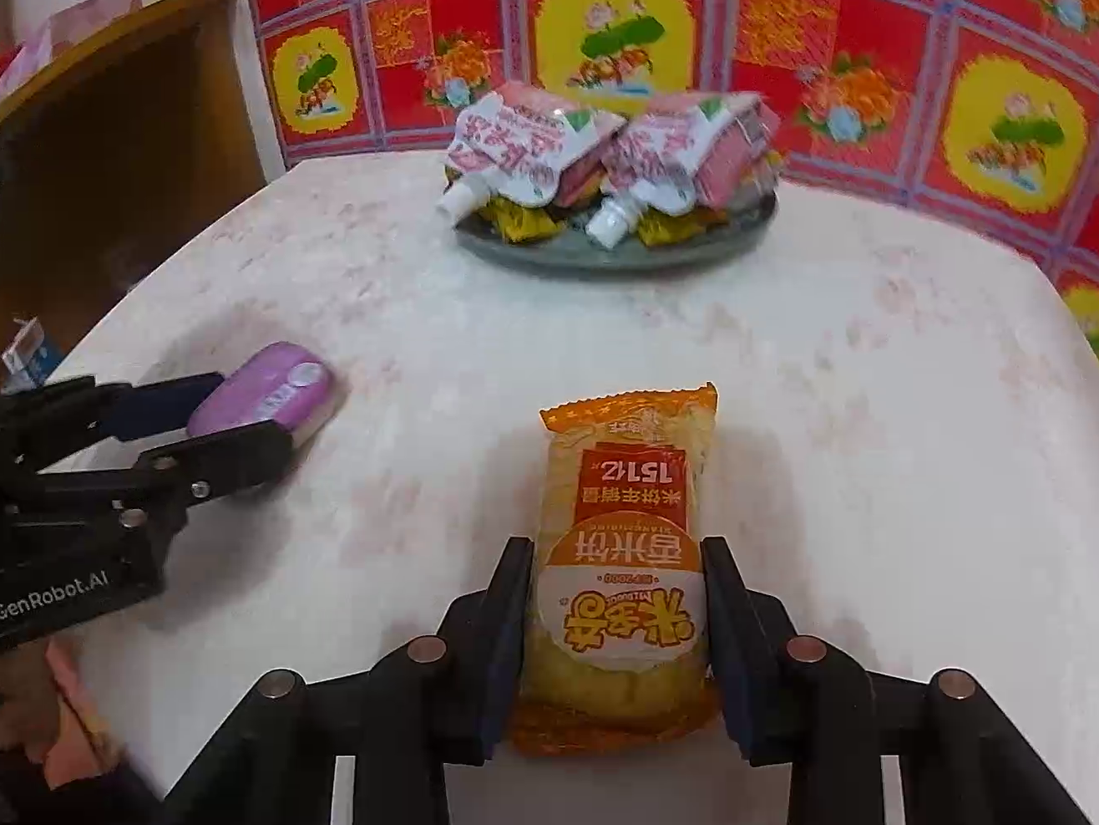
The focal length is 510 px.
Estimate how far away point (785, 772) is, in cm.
9.0
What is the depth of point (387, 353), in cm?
18.3
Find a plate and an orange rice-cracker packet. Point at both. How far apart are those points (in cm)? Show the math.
Plate: pixel (569, 253), depth ≈ 20.6 cm
Orange rice-cracker packet: pixel (616, 616), depth ≈ 9.4 cm
Difference in the image plane ≈ 10.9 cm
Depth difference = 20.6 - 9.4 = 11.2 cm
Distance = sqrt(difference in the image plane^2 + depth difference^2) = sqrt(10.9^2 + 11.2^2) = 15.6 cm
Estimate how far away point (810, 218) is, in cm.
26.1
